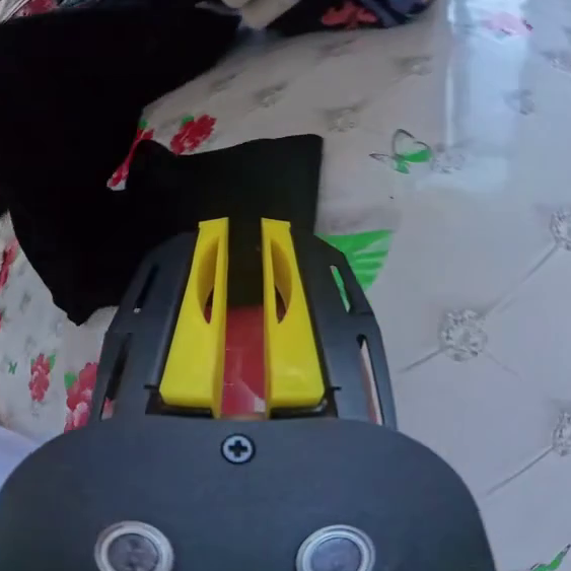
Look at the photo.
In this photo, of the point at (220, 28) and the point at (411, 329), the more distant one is the point at (220, 28).
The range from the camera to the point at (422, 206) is 23.7 centimeters.
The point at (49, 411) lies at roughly 33.4 centimeters from the camera.
